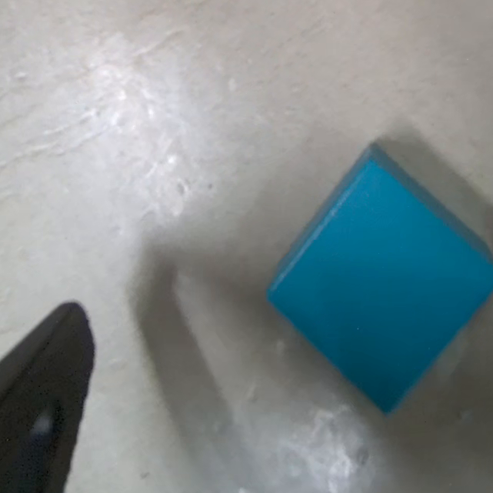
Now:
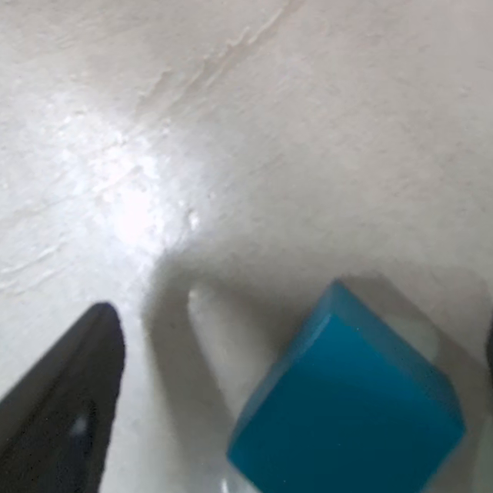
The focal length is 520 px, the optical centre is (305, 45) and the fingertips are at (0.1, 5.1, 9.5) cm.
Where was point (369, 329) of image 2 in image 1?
[405, 189]
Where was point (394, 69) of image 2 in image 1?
out of view
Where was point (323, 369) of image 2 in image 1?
[360, 222]
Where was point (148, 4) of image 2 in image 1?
out of view
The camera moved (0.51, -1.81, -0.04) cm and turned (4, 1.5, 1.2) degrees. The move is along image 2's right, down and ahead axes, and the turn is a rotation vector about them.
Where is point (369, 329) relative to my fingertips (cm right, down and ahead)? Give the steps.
Match in image 1: (405, 189)
Lens distortion: small
With the camera's turn undone = (405, 189) rotated by (-4, -1.5, -1.2) degrees = (396, 226)
Disparity in y = 226 − 329 = -103 px
Pixels from centre = 226 − 45 = 181 px
Depth = (focal length × move down − pixels from centre × move ahead) ÷ disparity = (520 × (-1.81) − 181 × (-0.04)) ÷ (-103) = (-941.2 − (-7.24)) ÷ (-103) = -933.96 ÷ (-103) = 9.1 cm
Right of the camera ≈ 1.1 cm
Down from the camera ≈ 4.6 cm
From the fingertips = (right, down, depth) − fingertips = (1.1, 4.6, 9.1) − (0.1, 5.1, 9.5) = (1.0, -0.5, -0.4) cm
Between the fingers? yes
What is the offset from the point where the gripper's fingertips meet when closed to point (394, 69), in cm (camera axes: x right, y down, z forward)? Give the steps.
Match in image 1: out of view, so can't triangulate
Estimated depth ≈ 10.5 cm
Right of the camera = (x − centre x) × depth ÷ focal length = (394 − 305) × 10.5 ÷ 520 = 1.8 cm
Down from the camera = (y − centre y) × depth ÷ focal length = (69 − 45) × 10.5 ÷ 520 = 0.5 cm
From the fingertips = (right, down, depth) − fingertips = (1.8, 0.5, 10.5) − (0.1, 5.1, 9.5) = (1.7, -4.6, 1.0) cm
Between the fingers? no
